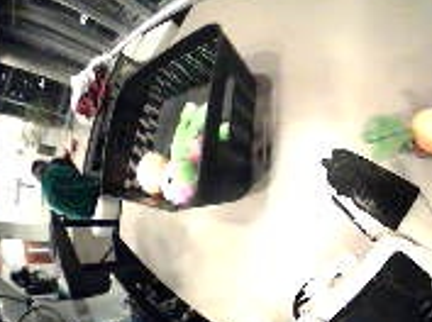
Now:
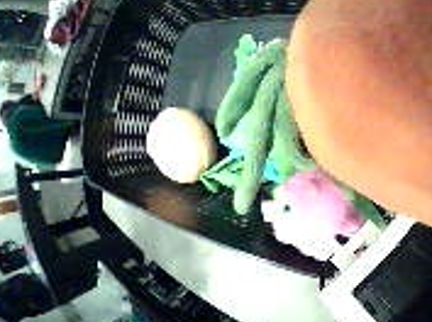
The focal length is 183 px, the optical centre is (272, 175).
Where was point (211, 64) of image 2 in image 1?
[175, 125]
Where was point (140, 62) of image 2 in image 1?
[136, 129]
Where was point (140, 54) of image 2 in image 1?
[135, 125]
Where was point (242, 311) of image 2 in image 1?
[205, 305]
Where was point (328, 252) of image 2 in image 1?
[171, 193]
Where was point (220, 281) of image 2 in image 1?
[188, 278]
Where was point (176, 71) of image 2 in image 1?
[159, 133]
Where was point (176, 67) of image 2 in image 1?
[159, 130]
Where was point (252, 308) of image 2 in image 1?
[210, 301]
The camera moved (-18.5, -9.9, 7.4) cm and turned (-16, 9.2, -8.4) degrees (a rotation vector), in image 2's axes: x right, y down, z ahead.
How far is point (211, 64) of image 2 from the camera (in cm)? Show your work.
Same point in image 1: (175, 125)
Lens distortion: too large to triangulate
Depth by eye ≈ 25.5 cm
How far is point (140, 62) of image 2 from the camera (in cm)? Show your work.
Same point in image 1: (136, 129)
Lens distortion: too large to triangulate
Depth by eye ≈ 23.0 cm
